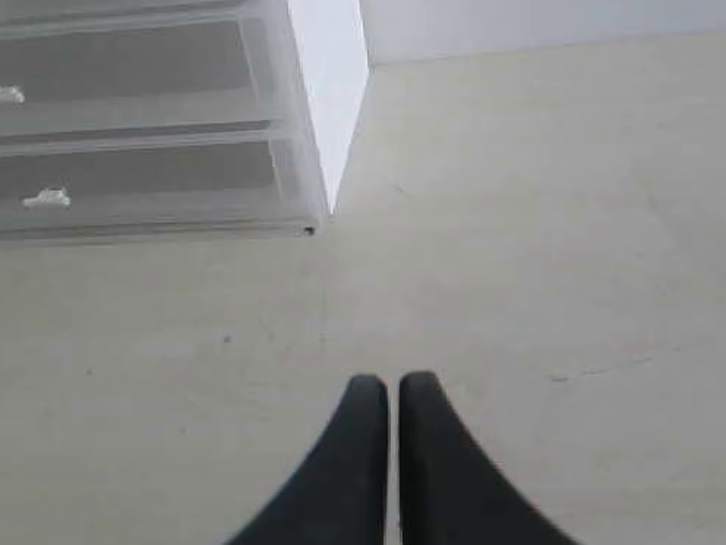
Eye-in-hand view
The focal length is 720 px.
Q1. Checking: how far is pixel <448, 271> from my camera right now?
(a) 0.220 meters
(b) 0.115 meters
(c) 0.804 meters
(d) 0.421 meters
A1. (d) 0.421 meters

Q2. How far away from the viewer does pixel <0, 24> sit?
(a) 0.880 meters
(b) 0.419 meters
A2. (b) 0.419 meters

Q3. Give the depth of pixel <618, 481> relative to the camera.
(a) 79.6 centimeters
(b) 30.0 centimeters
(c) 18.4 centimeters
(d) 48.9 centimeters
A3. (b) 30.0 centimeters

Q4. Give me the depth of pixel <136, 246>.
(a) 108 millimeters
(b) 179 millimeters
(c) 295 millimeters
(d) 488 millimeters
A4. (d) 488 millimeters

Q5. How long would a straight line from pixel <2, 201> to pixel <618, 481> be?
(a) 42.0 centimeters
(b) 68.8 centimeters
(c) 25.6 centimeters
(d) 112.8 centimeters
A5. (a) 42.0 centimeters

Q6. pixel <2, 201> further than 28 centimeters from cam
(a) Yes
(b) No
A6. (a) Yes

